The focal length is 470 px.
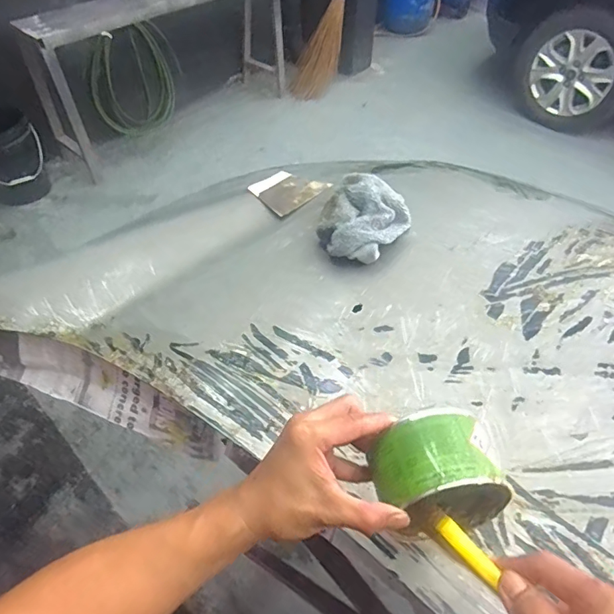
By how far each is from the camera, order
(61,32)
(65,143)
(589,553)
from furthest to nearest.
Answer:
(65,143)
(61,32)
(589,553)

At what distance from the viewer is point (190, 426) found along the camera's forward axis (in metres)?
0.608

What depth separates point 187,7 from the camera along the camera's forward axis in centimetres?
240.6

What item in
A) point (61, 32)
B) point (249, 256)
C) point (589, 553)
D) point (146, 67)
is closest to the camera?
point (589, 553)

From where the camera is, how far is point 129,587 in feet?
1.095

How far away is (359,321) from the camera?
625 millimetres

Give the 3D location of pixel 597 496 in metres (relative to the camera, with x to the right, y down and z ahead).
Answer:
(0.289, 0.189, 0.473)

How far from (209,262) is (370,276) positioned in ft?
0.799

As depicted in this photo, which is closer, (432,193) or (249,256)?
(249,256)

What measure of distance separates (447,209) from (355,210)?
0.189 meters

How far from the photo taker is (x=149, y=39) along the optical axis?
7.988 ft

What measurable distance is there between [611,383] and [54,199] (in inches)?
92.46

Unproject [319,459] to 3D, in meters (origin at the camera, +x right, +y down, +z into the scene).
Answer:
(0.010, 0.115, 0.357)

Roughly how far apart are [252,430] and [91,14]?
220.9 cm

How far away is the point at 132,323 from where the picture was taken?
25.43 inches

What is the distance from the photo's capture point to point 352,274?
0.686 meters

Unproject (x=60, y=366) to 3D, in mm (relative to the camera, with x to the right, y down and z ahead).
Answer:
(-345, 83, 662)

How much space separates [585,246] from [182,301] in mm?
604

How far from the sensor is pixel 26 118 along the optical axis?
80.49 inches

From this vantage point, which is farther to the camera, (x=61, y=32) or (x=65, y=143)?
(x=65, y=143)

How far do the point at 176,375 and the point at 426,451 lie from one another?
0.344 metres

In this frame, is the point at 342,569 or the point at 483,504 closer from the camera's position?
the point at 483,504

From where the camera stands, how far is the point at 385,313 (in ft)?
2.082
